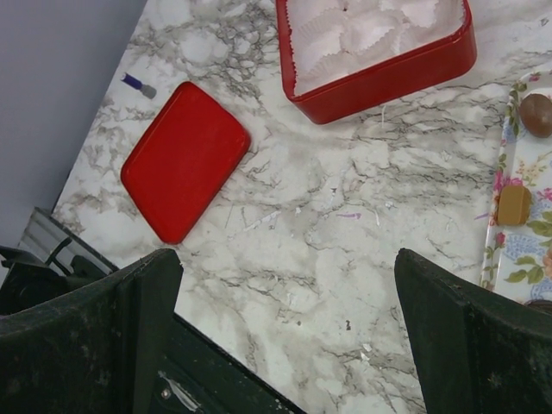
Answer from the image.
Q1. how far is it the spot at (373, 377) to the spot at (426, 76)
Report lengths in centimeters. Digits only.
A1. 28.3

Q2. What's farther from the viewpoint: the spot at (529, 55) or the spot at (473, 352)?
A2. spot at (529, 55)

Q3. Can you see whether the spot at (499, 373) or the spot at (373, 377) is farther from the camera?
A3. spot at (373, 377)

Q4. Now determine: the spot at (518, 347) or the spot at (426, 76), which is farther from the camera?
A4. spot at (426, 76)

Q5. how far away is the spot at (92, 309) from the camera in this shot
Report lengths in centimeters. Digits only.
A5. 9.0

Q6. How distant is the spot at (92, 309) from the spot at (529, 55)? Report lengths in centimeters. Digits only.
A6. 38.8

